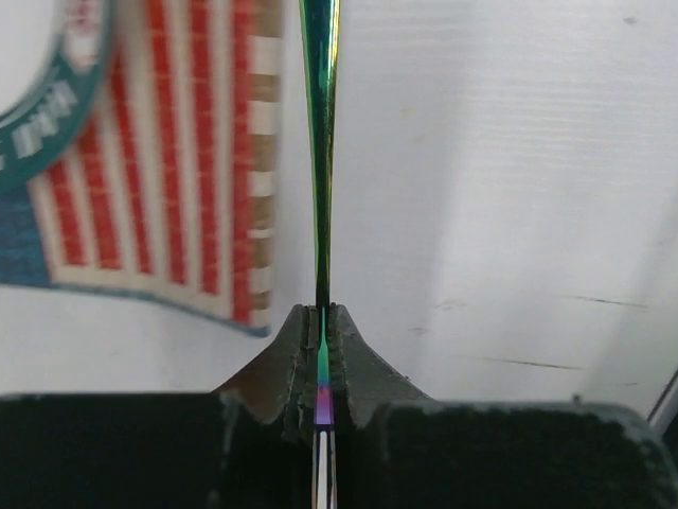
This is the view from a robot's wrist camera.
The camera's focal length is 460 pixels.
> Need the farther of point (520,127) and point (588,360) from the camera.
point (588,360)
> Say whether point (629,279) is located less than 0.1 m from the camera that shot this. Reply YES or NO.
NO
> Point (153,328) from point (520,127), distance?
roughly 0.198 m
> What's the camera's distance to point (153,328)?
roughly 0.239 m
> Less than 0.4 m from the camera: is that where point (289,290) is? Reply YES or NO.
YES
